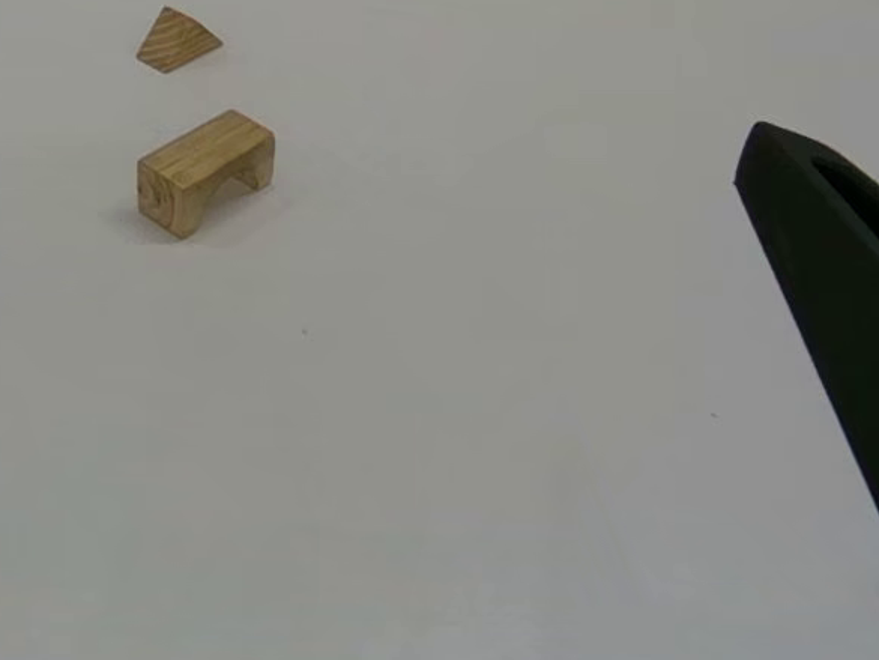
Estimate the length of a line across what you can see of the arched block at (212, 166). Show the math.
Actual span ≈ 6.9 cm
Edges: (141, 213), (269, 129)
Span in the image = √((269 − 141)² + (213 − 129)²) = 153 px
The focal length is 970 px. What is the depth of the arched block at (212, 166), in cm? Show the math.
Depth = focal length × actual span ÷ span in the image = 970 × 6.9 ÷ 153 = 43.7 cm
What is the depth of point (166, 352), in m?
0.378
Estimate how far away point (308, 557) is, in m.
0.314
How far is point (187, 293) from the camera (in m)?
0.402
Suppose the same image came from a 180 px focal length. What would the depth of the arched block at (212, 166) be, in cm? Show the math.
Depth = focal length × actual span ÷ span in the image = 180 × 6.9 ÷ 153 = 8.1 cm
